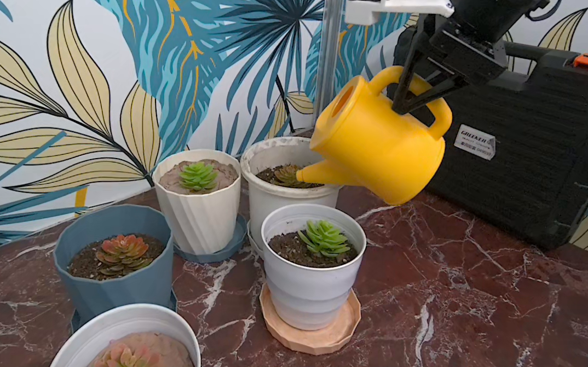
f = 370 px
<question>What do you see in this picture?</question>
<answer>A yellow watering can is held over several potted succulents on a reddish marbled surface, with a leaf-patterned wall and a black case behind.</answer>
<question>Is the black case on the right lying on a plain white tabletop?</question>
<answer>No, the surface is dark reddish with pale veins.</answer>
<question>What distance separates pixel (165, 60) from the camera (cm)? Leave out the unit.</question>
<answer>69.1</answer>
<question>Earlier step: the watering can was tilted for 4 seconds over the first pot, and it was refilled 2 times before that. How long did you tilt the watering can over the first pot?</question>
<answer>4 seconds</answer>
